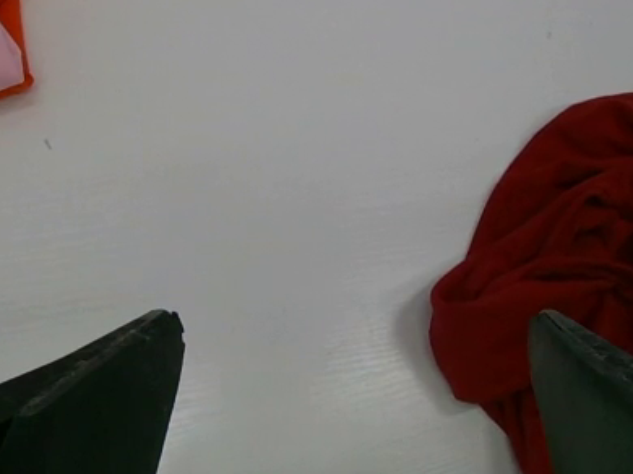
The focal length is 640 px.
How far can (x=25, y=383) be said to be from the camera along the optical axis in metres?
0.103

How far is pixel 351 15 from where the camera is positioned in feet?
1.468

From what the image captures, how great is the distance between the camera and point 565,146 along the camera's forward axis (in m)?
0.415

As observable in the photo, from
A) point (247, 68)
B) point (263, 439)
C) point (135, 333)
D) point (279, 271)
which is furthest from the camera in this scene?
point (247, 68)

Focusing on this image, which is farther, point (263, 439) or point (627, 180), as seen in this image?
point (627, 180)

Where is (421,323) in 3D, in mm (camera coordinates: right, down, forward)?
(64, 53, 379)

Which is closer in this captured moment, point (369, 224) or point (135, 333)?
point (135, 333)

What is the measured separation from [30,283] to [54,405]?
0.900 feet

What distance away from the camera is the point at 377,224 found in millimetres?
396

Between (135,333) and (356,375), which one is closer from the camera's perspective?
(135,333)

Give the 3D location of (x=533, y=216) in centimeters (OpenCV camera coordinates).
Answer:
(13.8, -1.3, 39.2)

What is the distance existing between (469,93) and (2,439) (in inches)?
16.18

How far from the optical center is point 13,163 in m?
0.367

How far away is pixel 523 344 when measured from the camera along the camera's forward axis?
0.340 m

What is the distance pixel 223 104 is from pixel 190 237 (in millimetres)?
90

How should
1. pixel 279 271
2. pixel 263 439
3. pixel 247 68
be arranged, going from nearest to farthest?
pixel 263 439 < pixel 279 271 < pixel 247 68

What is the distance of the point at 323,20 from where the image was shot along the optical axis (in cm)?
44.1

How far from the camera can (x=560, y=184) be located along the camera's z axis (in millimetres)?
405

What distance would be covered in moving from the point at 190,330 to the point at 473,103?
24.7 cm

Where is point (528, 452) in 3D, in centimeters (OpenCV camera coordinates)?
(12.1, 12.3, 35.0)

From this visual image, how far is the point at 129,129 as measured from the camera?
387 millimetres

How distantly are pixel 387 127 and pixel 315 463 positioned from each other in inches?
8.51

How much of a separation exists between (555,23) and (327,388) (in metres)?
0.337
